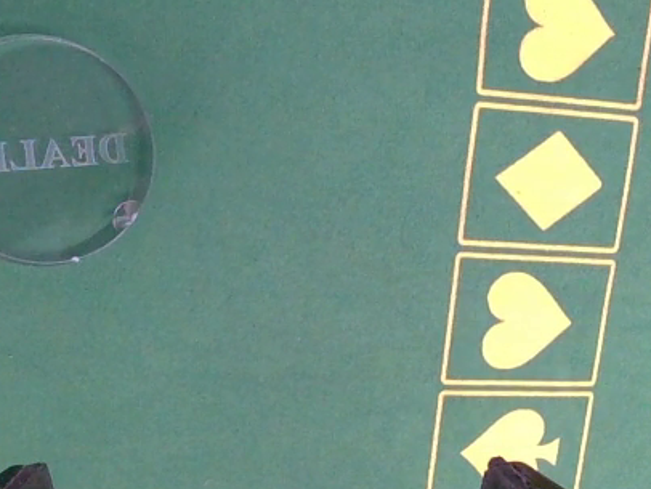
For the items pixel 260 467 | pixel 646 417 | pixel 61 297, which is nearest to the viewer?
pixel 61 297

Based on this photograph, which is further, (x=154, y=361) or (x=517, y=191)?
(x=517, y=191)

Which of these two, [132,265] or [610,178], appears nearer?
[132,265]

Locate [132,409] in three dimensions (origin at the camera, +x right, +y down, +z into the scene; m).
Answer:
(-0.058, 0.050, 0.183)

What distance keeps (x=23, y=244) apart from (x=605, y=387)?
7.57 inches

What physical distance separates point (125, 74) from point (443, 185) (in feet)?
0.322

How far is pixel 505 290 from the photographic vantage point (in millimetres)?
206

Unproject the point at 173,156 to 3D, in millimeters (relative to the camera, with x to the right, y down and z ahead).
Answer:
(-43, -25, 176)

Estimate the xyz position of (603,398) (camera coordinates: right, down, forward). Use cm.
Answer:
(9.4, 5.3, 22.1)

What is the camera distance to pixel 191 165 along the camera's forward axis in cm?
17.7

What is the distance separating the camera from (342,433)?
7.88 inches

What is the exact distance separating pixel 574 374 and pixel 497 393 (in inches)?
1.10

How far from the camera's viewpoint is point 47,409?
17.6 cm

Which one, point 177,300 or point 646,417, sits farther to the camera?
point 646,417

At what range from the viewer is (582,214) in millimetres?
209

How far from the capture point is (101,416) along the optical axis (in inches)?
7.11

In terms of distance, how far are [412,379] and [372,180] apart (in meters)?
0.065

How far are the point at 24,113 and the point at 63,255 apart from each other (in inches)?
1.55

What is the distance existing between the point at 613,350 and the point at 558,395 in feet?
0.078

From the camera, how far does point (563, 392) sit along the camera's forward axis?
21.7cm

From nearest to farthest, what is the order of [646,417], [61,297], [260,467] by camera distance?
1. [61,297]
2. [260,467]
3. [646,417]

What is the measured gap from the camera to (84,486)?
7.17 inches

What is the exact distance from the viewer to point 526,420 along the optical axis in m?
0.215
